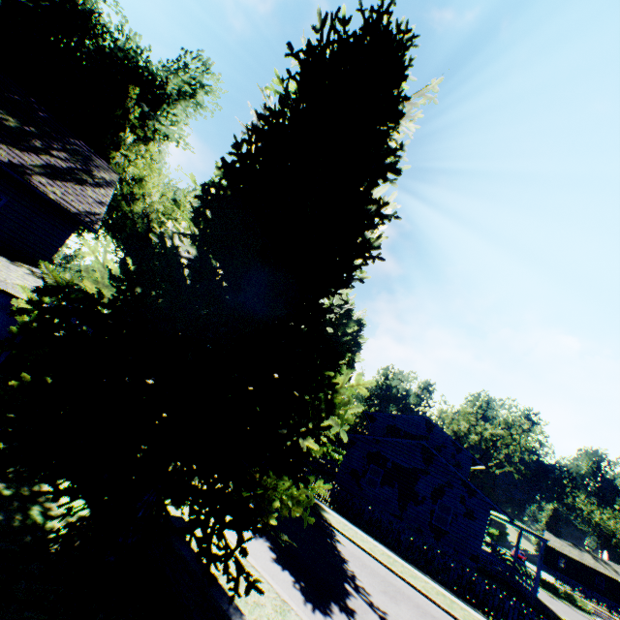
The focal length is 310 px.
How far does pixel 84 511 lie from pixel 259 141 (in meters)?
10.2

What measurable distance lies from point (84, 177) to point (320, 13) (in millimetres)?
13011

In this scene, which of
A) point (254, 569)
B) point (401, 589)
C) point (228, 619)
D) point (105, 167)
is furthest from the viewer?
point (105, 167)

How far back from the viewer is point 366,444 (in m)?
24.4

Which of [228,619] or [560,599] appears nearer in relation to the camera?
[228,619]

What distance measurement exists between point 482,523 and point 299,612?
19.2 meters

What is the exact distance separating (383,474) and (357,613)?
614 inches

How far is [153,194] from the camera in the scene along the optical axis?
19391mm

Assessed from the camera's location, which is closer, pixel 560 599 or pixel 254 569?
pixel 254 569

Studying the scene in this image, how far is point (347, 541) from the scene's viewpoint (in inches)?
588

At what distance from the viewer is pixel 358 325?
2175 inches

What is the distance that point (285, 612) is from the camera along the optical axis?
22.7 feet

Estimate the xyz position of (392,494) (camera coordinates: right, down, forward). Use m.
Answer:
(6.02, 13.41, 22.53)

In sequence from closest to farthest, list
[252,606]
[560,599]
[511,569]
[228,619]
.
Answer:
1. [228,619]
2. [252,606]
3. [511,569]
4. [560,599]

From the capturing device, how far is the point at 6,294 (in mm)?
7664

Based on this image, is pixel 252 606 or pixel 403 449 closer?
pixel 252 606

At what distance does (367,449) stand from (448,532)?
7.09 m

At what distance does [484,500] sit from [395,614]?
15.0m

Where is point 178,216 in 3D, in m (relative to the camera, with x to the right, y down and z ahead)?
(-9.46, -6.74, 22.34)

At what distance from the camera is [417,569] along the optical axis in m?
15.8

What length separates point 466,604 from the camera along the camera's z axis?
1402cm

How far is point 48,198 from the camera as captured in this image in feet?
37.8

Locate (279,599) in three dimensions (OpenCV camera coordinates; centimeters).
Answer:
(-72, 683, 732)
